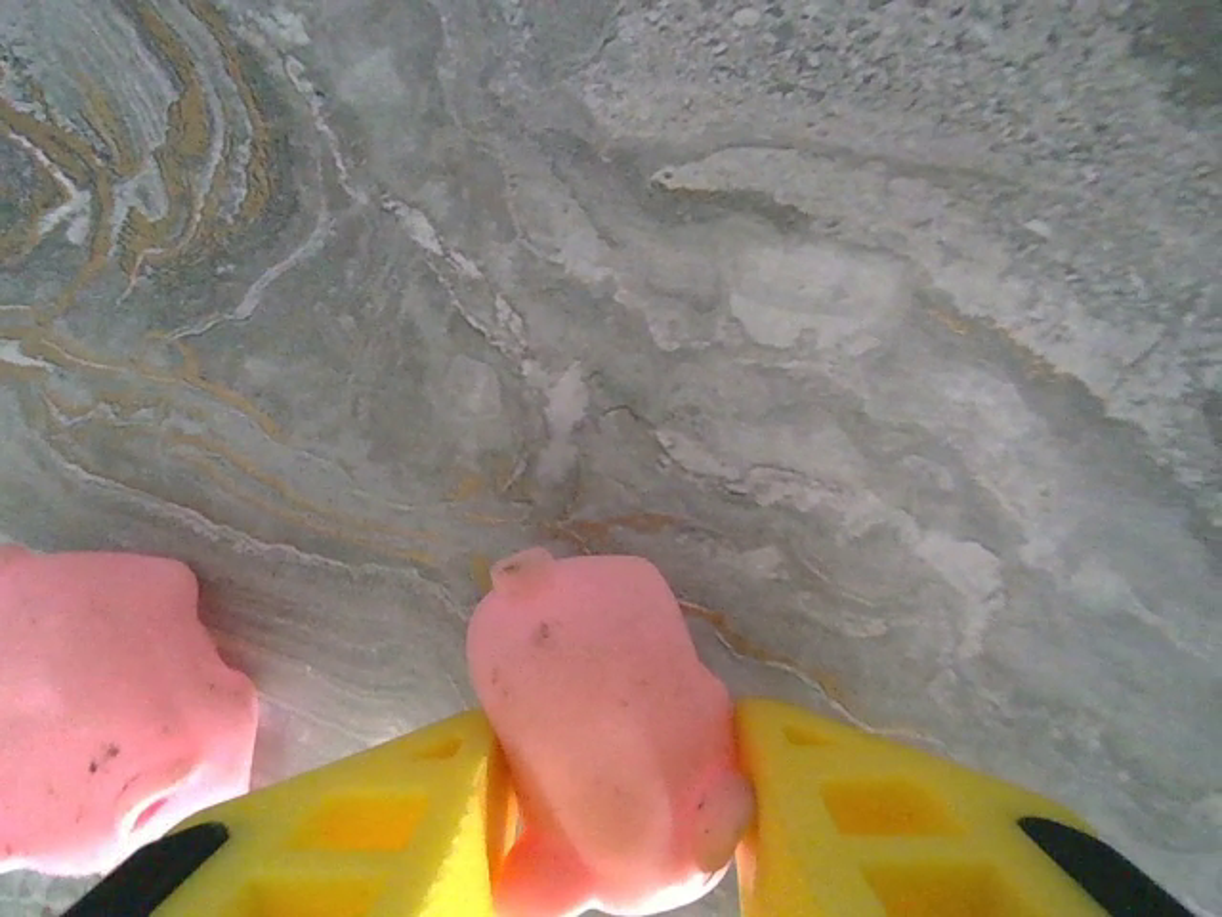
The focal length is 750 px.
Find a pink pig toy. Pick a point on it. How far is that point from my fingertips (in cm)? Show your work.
Where the fingertips would meet: at (622, 741), depth ≈ 9.3 cm
Pink pig toy: at (613, 725), depth ≈ 7.7 cm
Forward = object depth − fingertip depth = 7.7 − 9.3 = -1.6 cm
Right of the fingertips ≈ -0.1 cm
Down from the fingertips ≈ -0.8 cm
Distance = √(forward² + right² + down²) = √((-1.6)² + (-0.1)² + (-0.8)²) = 1.8 cm
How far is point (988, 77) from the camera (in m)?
0.098
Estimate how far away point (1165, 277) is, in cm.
9.9
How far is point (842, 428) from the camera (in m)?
0.104
